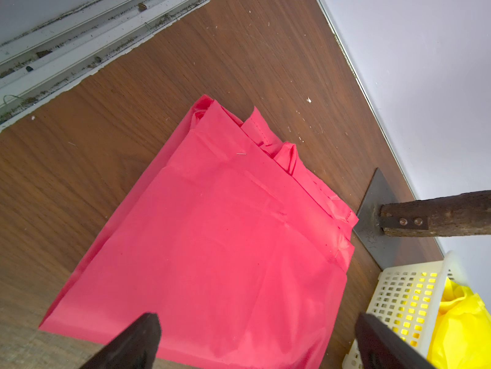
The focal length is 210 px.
Tell me how much farther the gripper must advance to line up with the grey metal plate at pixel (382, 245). Answer in centimetres. Round it. Leave out the unit.
25
How far laterally do the gripper fingers have to travel to be aligned with the grey metal plate? Answer in centimetres. Round it.
right: 25
Suppose you drive the end effector forward by 9 cm. Would you still come up short of the white perforated basket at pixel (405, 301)?
Yes.
The white perforated basket is on the left or the right of the end effector?
right
